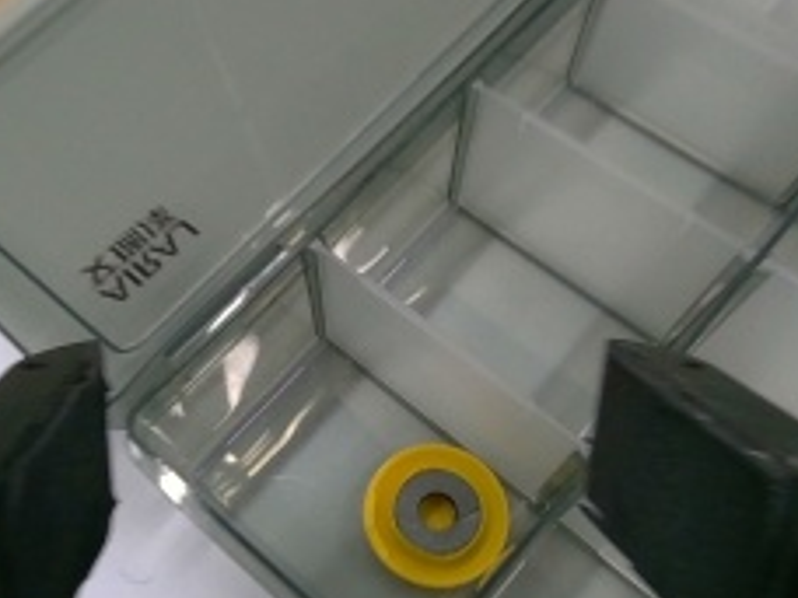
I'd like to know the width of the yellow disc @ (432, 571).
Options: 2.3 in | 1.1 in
1.1 in

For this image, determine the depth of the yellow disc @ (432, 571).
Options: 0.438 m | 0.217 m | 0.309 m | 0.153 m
0.153 m

